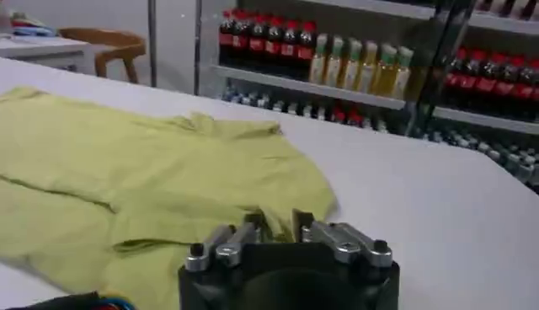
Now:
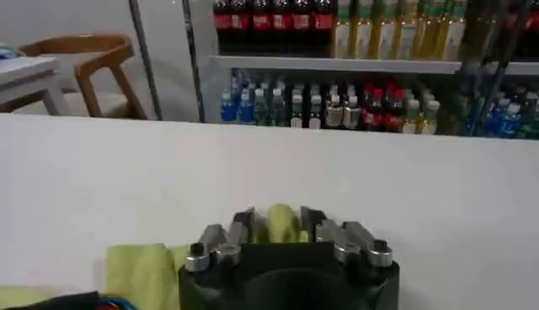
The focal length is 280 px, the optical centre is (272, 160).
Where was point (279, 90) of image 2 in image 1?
[263, 101]
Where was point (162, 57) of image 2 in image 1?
[168, 61]
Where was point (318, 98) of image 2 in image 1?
[294, 112]
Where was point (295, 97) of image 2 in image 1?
[275, 109]
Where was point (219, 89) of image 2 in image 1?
[214, 93]
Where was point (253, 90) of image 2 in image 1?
[241, 98]
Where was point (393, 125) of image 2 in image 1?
hidden
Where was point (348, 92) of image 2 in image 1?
[318, 112]
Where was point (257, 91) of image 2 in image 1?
[244, 99]
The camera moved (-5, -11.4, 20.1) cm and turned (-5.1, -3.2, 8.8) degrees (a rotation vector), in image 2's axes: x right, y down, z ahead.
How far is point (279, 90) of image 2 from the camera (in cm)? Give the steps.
In image 1: (263, 101)
Lens distortion: small
With the camera's turn undone = (263, 101) rotated by (5.1, 3.2, -8.8) degrees = (268, 76)
Disparity in y = 76 - 90 = -14 px
Pixels from centre = 76 - 160 = -84 px
Depth = (focal length × move down - pixels from centre × move ahead) / disparity = (280 × (-11.4) - (-84) × 20.1) / (-14) = (-3192 - (-1688.4)) / (-14) = -1503.6 / (-14) = 107.4 cm
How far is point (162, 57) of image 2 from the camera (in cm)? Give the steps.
In image 1: (168, 61)
Lens distortion: small
With the camera's turn undone = (168, 61) rotated by (5.1, 3.2, -8.8) degrees = (166, 51)
Disparity in y = 51 - 57 = -6 px, too small to triangulate
Estimated depth ≈ 171.4 cm
